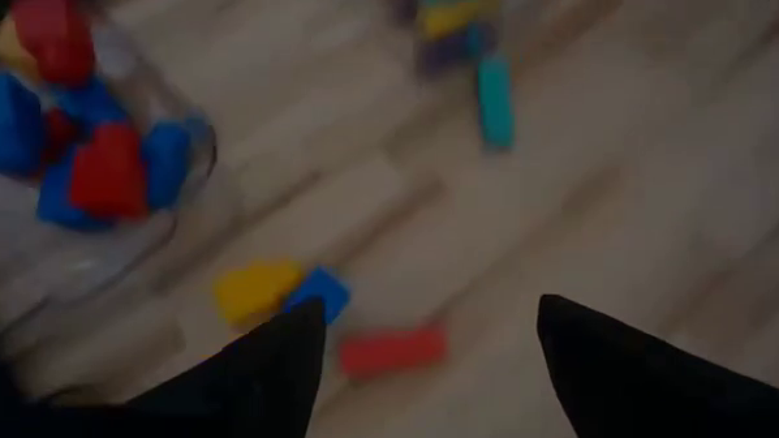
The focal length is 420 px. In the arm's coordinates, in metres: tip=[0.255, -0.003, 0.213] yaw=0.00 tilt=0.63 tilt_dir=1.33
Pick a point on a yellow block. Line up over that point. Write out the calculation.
Yellow block: at (254, 287)
Where the gripper would land: (365, 337)
Gap right in the picture ≈ -0.077 m
Gap up in the picture ≈ 0.033 m
Picture right, in the arm's axes = (cos(yaw), sin(yaw)) = (cos(0.00), sin(0.00)) = (1.000, 0.000)
Picture up, in the arm's axes = (-sin(yaw), cos(yaw)) = (0.000, 1.000)
Move = gap right × picture right + gap up × picture up = -0.077 × (1.000, 0.000) + 0.033 × (0.000, 1.000) = (-0.077, 0.033) m
New position = tip + move = (0.255, -0.003) + (-0.077, 0.033) = (0.178, 0.030) m
Distance to move = √((-0.077)² + 0.033²) = 0.084 m
Lined up before moving (within 0.02 m)? 0.084 ≥ 0.02, so no
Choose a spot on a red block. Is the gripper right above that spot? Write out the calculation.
Red block: at (375, 353)
Where the gripper would land: (365, 337)
Gap right in the picture ≈ 0.008 m
Gap up in the picture ≈ -0.011 m
Picture right, in the arm's axes = (cos(yaw), sin(yaw)) = (cos(0.00), sin(0.00)) = (1.000, 0.000)
Picture up, in the arm's axes = (-sin(yaw), cos(yaw)) = (0.000, 1.000)
Move = gap right × picture right + gap up × picture up = 0.008 × (1.000, 0.000) + (-0.011) × (0.000, 1.000) = (0.008, -0.011) m
New position = tip + move = (0.255, -0.003) + (0.008, -0.011) = (0.263, -0.014) m
Distance to move = √(0.008² + (-0.011)²) = 0.014 m
Lined up (within 0.02 m)? 0.014 < 0.02, so yes
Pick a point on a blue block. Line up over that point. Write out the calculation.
Blue block: at (494, 69)
Where the gripper would land: (365, 337)
Gap right in the picture ≈ 0.108 m
Gap up in the picture ≈ 0.227 m
Picture right, in the arm's axes = (cos(yaw), sin(yaw)) = (cos(0.00), sin(0.00)) = (1.000, 0.000)
Picture up, in the arm's axes = (-sin(yaw), cos(yaw)) = (0.000, 1.000)
Move = gap right × picture right + gap up × picture up = 0.108 × (1.000, 0.000) + 0.227 × (0.000, 1.000) = (0.108, 0.227) m
New position = tip + move = (0.255, -0.003) + (0.108, 0.227) = (0.363, 0.224) m
Distance to move = √(0.108² + 0.227²) = 0.251 m
Lined up before moving (within 0.02 m)? 0.251 ≥ 0.02, so no
